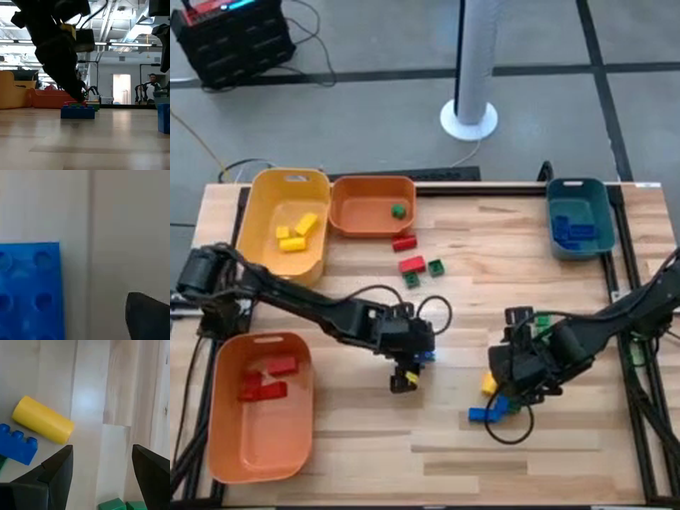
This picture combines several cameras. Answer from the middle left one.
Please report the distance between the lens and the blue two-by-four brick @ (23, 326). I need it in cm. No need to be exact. about 12 cm
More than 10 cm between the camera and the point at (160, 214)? yes
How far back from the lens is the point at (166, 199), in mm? about 163 mm
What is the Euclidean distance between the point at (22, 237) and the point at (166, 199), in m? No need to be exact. about 0.07 m
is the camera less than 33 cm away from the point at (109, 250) yes
